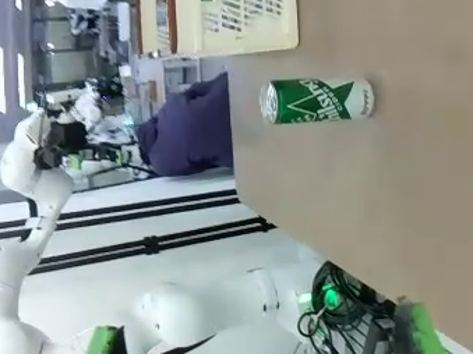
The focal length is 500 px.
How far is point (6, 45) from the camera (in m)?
5.887
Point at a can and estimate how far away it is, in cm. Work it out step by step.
Location: (316, 101)
Opposite edges: (316, 79), (318, 121)
Size in pixels = √((318 − 316)² + (121 − 79)²) = 42 px
Physical size ≈ 4.9 cm
Distance = focal length × physical size ÷ size in pixels = 500 × 4.9 ÷ 42 = 58.3 cm
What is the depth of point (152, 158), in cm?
225.8
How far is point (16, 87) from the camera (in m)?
6.321
